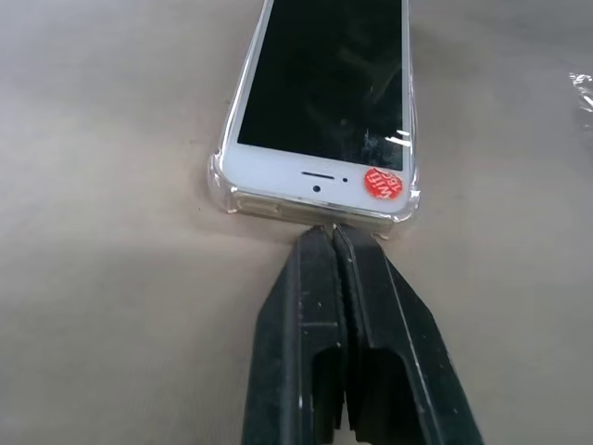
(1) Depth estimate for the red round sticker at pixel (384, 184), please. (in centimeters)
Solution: 10.5 cm
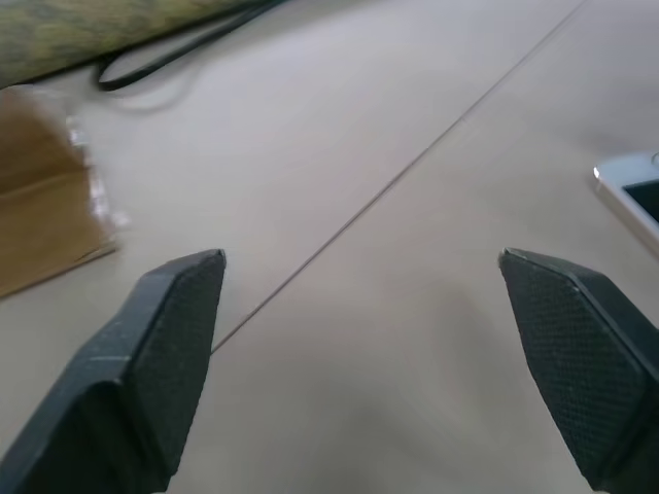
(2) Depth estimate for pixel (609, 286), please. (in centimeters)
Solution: 6.9 cm
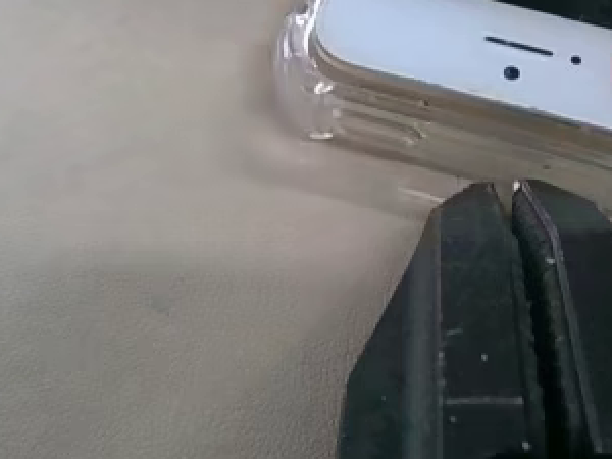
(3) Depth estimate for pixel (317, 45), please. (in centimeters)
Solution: 10.2 cm
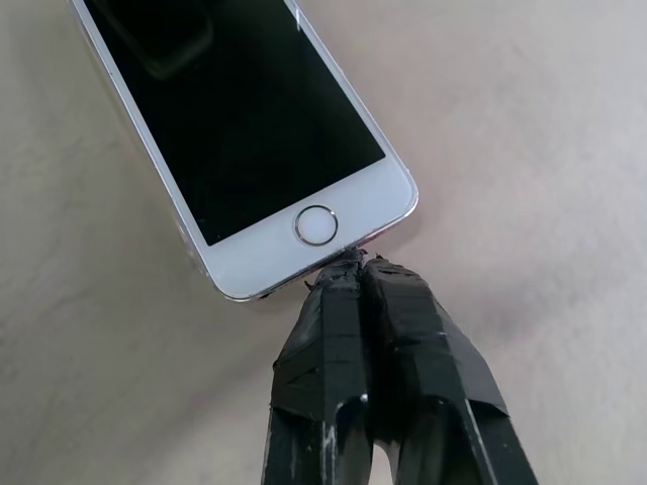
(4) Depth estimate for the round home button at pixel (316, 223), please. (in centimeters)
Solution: 10.0 cm
